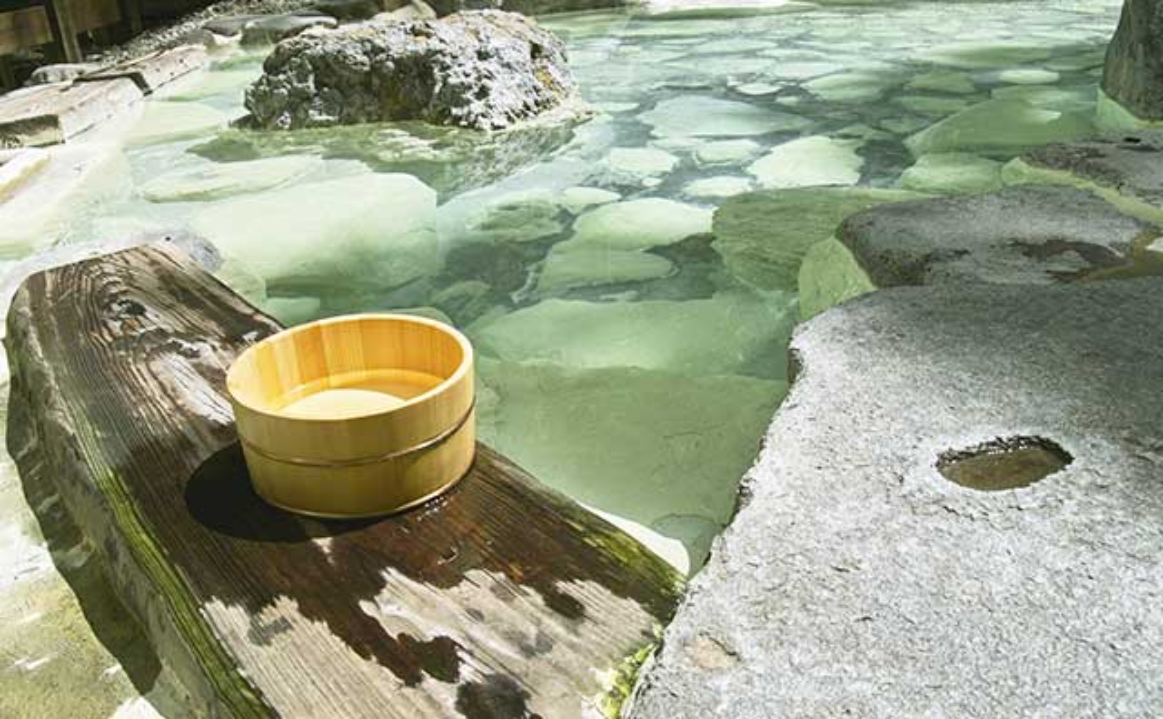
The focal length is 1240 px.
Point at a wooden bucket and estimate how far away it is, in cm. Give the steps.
Position in the image: (355, 414)
Edges: (238, 429), (473, 398)
Apparent size = √((473 - 238)² + (429 - 398)²) = 237 px
True size ≈ 22.3 cm
Depth = focal length × true size / apparent size = 1240 × 22.3 / 237 = 116.7 cm
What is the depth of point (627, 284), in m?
2.237
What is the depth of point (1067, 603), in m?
0.971
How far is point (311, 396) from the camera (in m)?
1.260
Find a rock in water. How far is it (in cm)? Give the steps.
Position in the image: (413, 73)
Edges: (249, 91), (562, 62)
Apparent size = √((562 - 249)² + (91 - 62)²) = 314 px
True size ≈ 94.3 cm
Depth = focal length × true size / apparent size = 1240 × 94.3 / 314 = 372.4 cm
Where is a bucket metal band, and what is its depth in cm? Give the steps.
Position in the image: (367, 460)
Edges: (248, 449), (467, 420)
Apparent size = √((467 - 248)² + (449 - 420)²) = 221 px
True size ≈ 20.7 cm
Depth = focal length × true size / apparent size = 1240 × 20.7 / 221 = 116.1 cm
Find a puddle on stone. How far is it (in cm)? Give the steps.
Position in the image: (1003, 463)
Edges: (938, 471), (1071, 456)
Apparent size = √((1071 - 938)² + (471 - 456)²) = 134 px
True size ≈ 12.2 cm
Depth = focal length × true size / apparent size = 1240 × 12.2 / 134 = 112.9 cm
